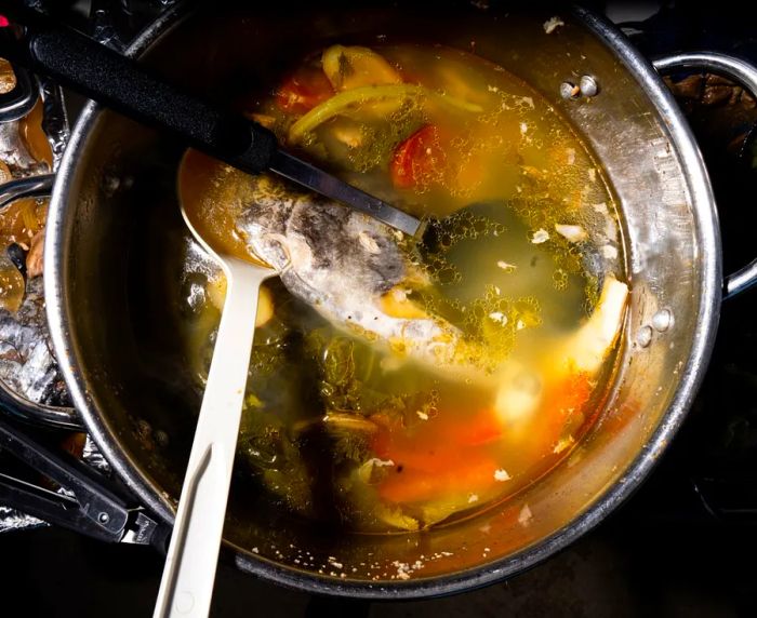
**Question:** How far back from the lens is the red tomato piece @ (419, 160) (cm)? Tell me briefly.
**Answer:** Roughly 36.9 cm from the viewpoint.

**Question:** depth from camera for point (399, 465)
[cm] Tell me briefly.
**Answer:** Around 35.2 cm.

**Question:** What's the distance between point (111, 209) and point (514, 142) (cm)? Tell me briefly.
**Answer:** Looks like 16.6 cm.

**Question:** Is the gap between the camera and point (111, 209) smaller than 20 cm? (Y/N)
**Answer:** N.

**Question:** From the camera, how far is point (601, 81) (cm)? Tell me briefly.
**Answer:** Maybe 35.6 cm.

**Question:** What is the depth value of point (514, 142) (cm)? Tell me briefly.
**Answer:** I'd estimate 37.8 cm.

